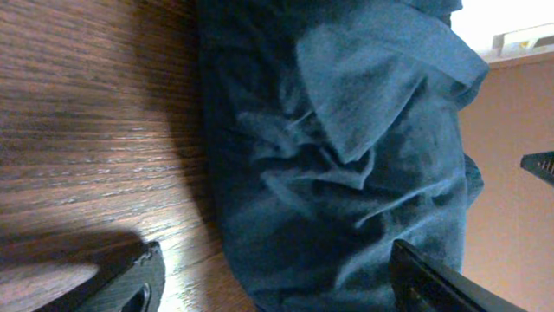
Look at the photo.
Input: What's the camera depth reading for the spot at (167, 209)?
Output: 10.8 cm
Input: Estimate depth: the spot at (306, 203).
Output: 11.6 cm
Input: Roughly how far is the spot at (167, 209) from the spot at (264, 110) in the actual scene?
Output: 5.3 cm
Input: dist the spot at (343, 207) to the spot at (318, 269)?
Output: 2.8 cm
Input: Give me the direct distance from the spot at (306, 203) to the spot at (214, 109).
Output: 5.3 cm
Input: Find the distance between the spot at (318, 269) and the camera.
Output: 11.8 cm
Input: Camera-to-spot at (147, 184) range?
Output: 10.2 cm
Input: I'd like the distance from the camera to the spot at (343, 207).
Output: 11.6 cm
